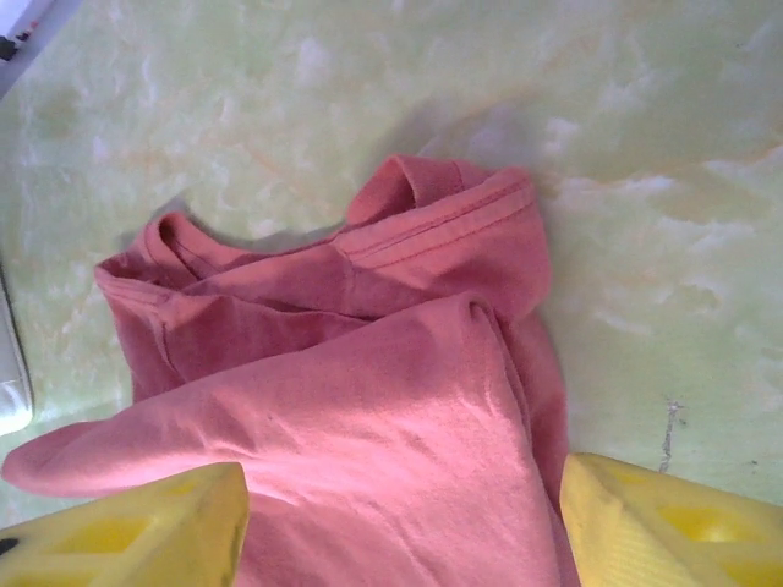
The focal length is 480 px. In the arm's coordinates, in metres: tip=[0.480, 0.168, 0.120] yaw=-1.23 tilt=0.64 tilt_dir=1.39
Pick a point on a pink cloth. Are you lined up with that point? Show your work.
Pink cloth: at (371, 366)
Where the gripper would land if it went straight down: (512, 390)
Offset right in the picture ≈ -0.045 m
Offset up in the picture ≈ 0.003 m
Picture right, in the arm's axes = (cos(yaw), sin(yaw)) = (cos(-1.23), sin(-1.23)) = (0.334, -0.942)
Picture up, in the arm's axes = (-sin(yaw), cos(yaw)) = (0.942, 0.334)
Move = offset right × picture right + offset up × picture up = -0.045 × (0.334, -0.942) + 0.003 × (0.942, 0.334) = (-0.012, 0.043) m
New position = tip + move = (0.480, 0.168) + (-0.012, 0.043) = (0.468, 0.211) m
Length of the move = √((-0.012)² + 0.043²) = 0.045 m
Lined up (within 0.02 m)? 0.045 ≥ 0.02, so no
